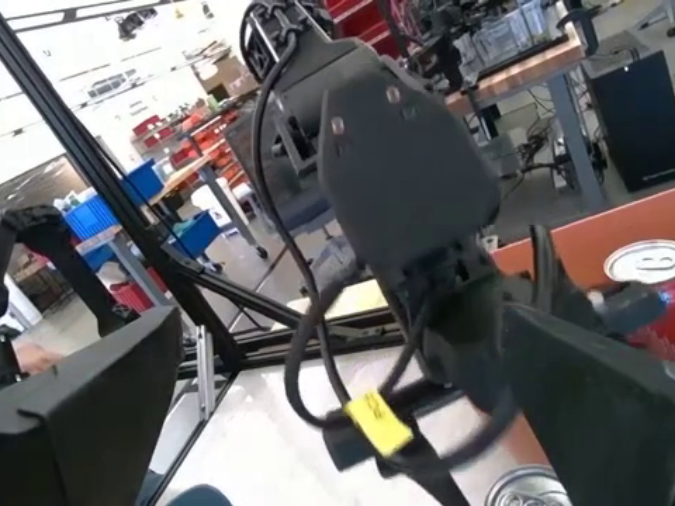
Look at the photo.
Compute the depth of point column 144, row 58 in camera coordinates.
approx. 4.616 m

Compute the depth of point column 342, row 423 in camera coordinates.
approx. 0.232 m

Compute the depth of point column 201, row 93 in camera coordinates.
approx. 4.974 m

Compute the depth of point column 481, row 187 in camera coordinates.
approx. 0.175 m

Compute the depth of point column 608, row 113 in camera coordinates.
approx. 2.053 m

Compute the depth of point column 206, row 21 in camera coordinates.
approx. 5.040 m

